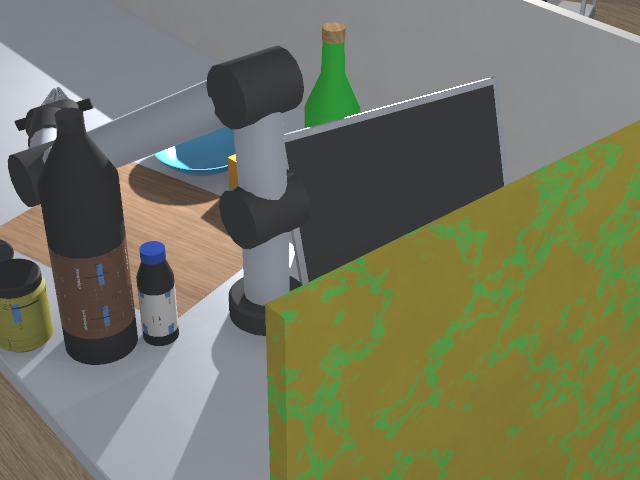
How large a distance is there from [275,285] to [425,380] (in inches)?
19.40

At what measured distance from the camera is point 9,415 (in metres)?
2.193

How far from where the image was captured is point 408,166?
4.421ft

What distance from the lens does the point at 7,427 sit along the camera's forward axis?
216.3cm

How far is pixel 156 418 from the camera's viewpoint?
44.85 inches

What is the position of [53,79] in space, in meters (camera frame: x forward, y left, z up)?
(1.865, 0.489, 0.294)

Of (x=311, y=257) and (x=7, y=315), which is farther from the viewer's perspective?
(x=311, y=257)

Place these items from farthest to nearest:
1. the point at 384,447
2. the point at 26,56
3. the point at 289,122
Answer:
the point at 26,56
the point at 289,122
the point at 384,447

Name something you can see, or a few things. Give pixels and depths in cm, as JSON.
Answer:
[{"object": "jar", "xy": [23, 306], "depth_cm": 118.9}]

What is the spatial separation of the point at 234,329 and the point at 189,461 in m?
0.225

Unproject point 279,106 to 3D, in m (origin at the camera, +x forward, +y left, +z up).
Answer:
(1.119, 0.045, 0.147)

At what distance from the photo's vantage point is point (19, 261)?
122.0 cm

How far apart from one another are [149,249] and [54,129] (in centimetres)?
31.8

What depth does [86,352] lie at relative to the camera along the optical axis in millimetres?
1203

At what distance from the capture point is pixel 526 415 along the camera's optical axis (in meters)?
0.912

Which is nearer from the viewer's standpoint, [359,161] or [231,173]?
[359,161]

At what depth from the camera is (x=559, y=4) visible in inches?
119.21
